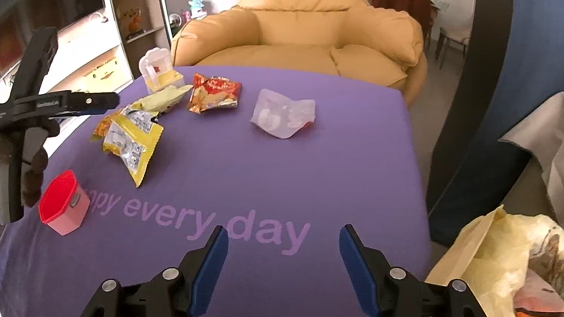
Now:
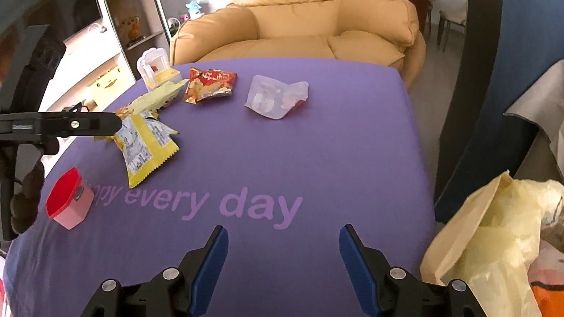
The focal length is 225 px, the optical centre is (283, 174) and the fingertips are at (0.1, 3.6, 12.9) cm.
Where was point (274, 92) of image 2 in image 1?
[280, 108]
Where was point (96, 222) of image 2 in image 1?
[92, 231]
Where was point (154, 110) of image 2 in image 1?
[155, 115]
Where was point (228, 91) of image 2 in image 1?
[234, 104]
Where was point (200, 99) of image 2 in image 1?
[204, 108]
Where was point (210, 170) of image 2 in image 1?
[215, 187]
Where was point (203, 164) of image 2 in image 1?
[206, 180]
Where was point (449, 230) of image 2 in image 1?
[445, 261]
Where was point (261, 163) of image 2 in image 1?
[268, 185]
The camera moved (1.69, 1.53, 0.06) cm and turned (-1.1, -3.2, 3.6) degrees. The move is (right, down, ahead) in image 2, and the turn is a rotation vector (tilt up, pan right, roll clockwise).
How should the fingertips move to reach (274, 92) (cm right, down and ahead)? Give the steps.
Match in image 1: (280, 108)
Lens distortion: small
With the camera's turn undone = (280, 108) rotated by (1.1, 3.2, -3.6) degrees = (288, 103)
Shift in x = 288 − 274 = 14 px
Pixels from centre = 288 − 283 = 5 px
Depth = (focal length × move right − pixels from centre × move ahead) / shift = (225 × 1.69 − 5 × 0.06) / 14 = (380.25 − 0.3) / 14 = 379.95 / 14 = 27.1 cm
Right of the camera ≈ -1.2 cm
Down from the camera ≈ -10.4 cm
From the fingertips = (right, down, depth) − fingertips = (-1.2, -10.4, 27.1) − (0.1, 3.6, 12.9) = (-1.3, -14.0, 14.2) cm
Would the fingertips close on that exact spot? no
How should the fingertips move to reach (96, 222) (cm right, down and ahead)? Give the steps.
Match in image 1: (92, 231)
Lens distortion: too large to triangulate
Depth by eye ≈ 16.4 cm
Right of the camera ≈ -18.8 cm
Down from the camera ≈ 4.9 cm
From the fingertips = (right, down, depth) − fingertips = (-18.8, 4.9, 16.4) − (0.1, 3.6, 12.9) = (-18.9, 1.3, 3.5) cm
Would the fingertips close on that exact spot? no
